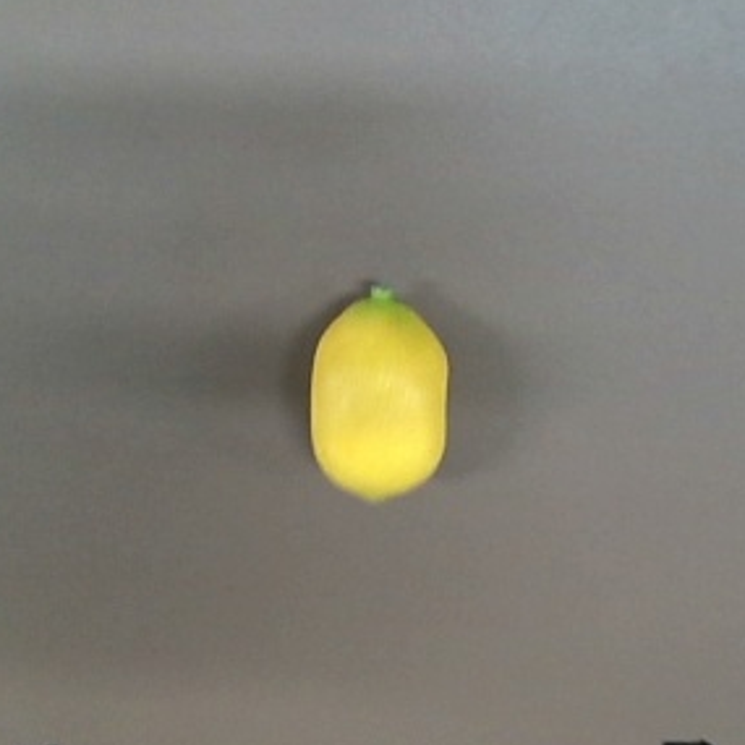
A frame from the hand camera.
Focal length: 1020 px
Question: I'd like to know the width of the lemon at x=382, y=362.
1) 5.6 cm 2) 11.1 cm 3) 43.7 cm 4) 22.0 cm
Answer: 1) 5.6 cm

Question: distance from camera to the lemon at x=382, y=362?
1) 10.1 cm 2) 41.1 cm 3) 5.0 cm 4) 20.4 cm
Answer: 2) 41.1 cm

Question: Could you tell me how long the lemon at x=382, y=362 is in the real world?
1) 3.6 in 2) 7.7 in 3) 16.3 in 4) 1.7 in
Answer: 1) 3.6 in

